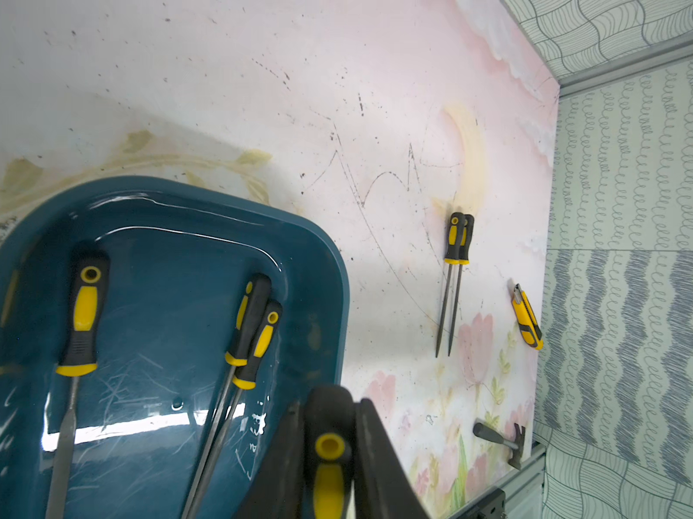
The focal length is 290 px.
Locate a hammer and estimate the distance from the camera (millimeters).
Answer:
(499, 438), 487 millimeters

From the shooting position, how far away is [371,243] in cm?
30.1

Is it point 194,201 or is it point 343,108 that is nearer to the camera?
point 194,201

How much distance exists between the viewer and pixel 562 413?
645mm

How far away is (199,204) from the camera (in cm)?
13.9

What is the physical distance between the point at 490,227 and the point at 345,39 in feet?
1.080

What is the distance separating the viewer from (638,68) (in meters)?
0.593

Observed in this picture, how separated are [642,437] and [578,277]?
27.6 centimetres

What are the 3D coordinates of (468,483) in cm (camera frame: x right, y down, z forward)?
(17.9, 30.9, 45.0)

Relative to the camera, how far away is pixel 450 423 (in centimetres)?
41.2

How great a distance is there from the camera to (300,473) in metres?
0.075

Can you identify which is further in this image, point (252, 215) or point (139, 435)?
point (139, 435)

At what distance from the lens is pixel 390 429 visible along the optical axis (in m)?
0.332

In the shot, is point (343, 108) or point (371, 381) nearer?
point (343, 108)

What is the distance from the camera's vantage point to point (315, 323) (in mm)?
209

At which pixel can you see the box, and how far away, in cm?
(170, 193), 12.5 cm

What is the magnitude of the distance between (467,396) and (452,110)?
14.72 inches

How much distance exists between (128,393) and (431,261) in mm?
318

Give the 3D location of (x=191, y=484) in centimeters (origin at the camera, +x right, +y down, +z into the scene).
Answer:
(-10.7, 14.4, 19.7)
